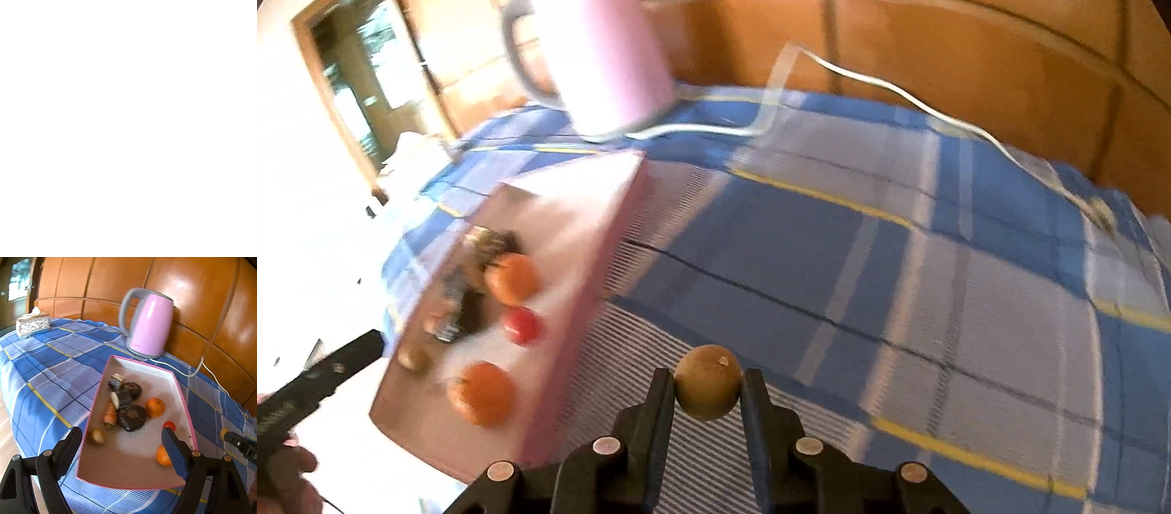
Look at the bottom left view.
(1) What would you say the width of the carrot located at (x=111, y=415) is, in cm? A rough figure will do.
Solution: 2 centimeters
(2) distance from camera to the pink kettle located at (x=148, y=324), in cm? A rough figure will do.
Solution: 34 centimeters
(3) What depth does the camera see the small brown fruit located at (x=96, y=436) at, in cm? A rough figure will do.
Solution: 16 centimeters
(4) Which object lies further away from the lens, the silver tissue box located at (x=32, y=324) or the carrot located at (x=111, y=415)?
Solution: the silver tissue box
